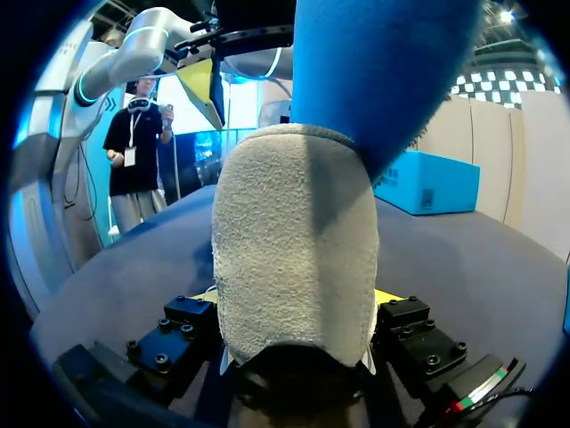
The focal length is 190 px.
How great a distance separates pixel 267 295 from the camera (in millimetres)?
53

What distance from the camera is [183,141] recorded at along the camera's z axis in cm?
155.5

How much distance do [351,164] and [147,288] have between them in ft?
0.73

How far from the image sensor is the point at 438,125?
4.918ft

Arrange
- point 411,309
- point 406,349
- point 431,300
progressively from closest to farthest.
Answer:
point 406,349, point 411,309, point 431,300

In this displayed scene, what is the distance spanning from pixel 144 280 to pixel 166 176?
1.77 metres

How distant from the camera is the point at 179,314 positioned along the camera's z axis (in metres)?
0.06

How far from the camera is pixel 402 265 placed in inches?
7.59

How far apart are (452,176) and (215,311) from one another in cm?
51.9

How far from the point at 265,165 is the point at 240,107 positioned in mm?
1920

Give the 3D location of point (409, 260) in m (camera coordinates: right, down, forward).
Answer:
(0.139, 0.052, 0.200)

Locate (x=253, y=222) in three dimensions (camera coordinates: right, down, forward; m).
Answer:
(-0.013, 0.001, 0.056)

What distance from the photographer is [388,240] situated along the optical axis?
258 mm

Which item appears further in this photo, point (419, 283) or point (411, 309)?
point (419, 283)

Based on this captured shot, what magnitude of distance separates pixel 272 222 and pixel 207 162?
2.25 meters

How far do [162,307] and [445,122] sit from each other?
8.235 feet

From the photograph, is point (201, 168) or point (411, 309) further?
point (201, 168)

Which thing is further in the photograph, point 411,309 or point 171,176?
point 171,176

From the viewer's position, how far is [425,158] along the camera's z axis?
0.32m

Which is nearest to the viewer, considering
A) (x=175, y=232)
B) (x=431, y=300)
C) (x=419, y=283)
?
(x=431, y=300)

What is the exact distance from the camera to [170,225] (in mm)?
331

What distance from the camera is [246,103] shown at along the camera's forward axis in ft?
5.09

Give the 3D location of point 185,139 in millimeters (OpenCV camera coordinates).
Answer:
(-1158, -825, 1561)
